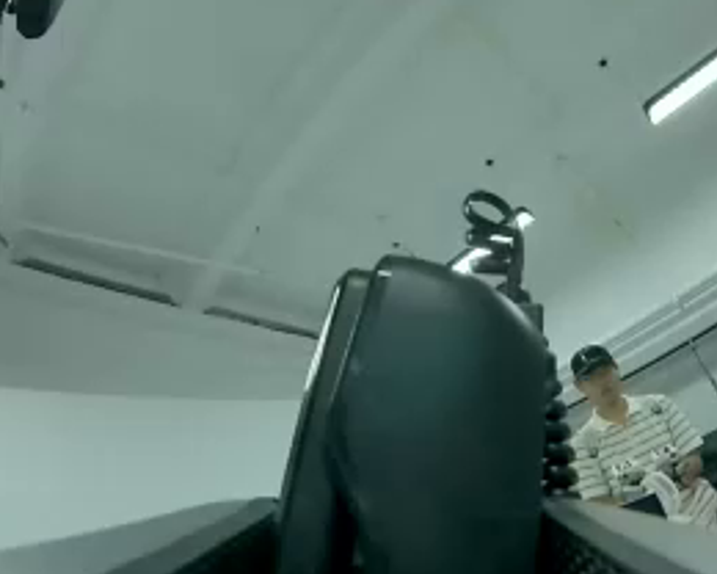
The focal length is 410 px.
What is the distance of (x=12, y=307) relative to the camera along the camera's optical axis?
2.24 m

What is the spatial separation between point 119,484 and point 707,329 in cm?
445.6

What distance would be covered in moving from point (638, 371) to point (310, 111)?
3491 mm

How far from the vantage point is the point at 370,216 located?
10.658 ft

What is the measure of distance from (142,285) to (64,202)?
91.1 cm

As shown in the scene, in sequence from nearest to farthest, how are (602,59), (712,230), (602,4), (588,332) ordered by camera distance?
(602,4)
(602,59)
(712,230)
(588,332)

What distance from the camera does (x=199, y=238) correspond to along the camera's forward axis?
298.7cm

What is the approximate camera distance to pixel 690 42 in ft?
7.37

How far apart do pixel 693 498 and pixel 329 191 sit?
8.860 feet

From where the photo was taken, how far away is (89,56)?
5.902 feet

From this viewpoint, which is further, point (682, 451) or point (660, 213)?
point (660, 213)

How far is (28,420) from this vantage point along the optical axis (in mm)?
1892

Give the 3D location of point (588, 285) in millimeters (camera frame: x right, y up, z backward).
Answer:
(2137, 25, -3534)

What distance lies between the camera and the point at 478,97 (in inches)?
98.93

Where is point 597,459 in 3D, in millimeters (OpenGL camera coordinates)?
(916, -671, -1385)

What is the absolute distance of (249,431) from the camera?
9.302 feet

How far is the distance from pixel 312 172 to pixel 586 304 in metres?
2.70

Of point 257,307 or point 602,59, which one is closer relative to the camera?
point 602,59

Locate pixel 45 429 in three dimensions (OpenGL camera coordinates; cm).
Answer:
(-170.0, -74.1, -193.1)

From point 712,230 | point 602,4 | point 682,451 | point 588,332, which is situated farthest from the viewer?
point 588,332

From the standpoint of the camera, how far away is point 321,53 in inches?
82.56

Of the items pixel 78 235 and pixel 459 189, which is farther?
pixel 459 189

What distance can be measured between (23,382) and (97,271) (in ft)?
3.59
